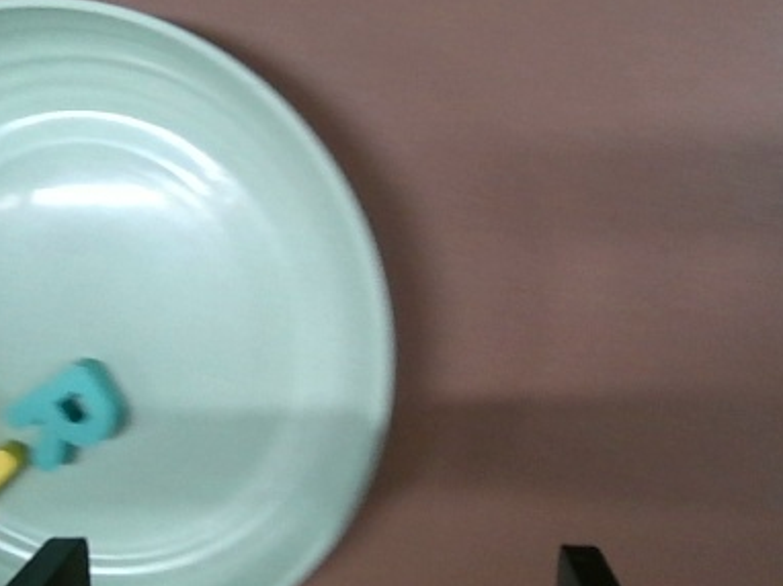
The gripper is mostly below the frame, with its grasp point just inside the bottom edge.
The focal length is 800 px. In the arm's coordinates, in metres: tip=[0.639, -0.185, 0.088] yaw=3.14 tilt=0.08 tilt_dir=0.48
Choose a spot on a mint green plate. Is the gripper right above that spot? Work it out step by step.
Mint green plate: at (25, 187)
Spot straight below the gripper: (356, 471)
Offset right in the picture ~ -0.104 m
Offset up in the picture ~ 0.084 m
Picture right, in the arm's axes = (cos(yaw), sin(yaw)) = (cos(3.14), sin(3.14)) = (-1.000, 0.002)
Picture up, in the arm's axes = (-sin(yaw), cos(yaw)) = (-0.002, -1.000)
Move = offset right * picture right + offset up * picture up = -0.104 * (-1.000, 0.002) + 0.084 * (-0.002, -1.000) = (0.104, -0.084) m
New position = tip + move = (0.639, -0.185) + (0.104, -0.084) = (0.743, -0.269) m
Distance to move = sqrt(0.104**2 + (-0.084)**2) = 0.134 m
Lined up (within 0.02 m)? 0.134 >= 0.02, so no
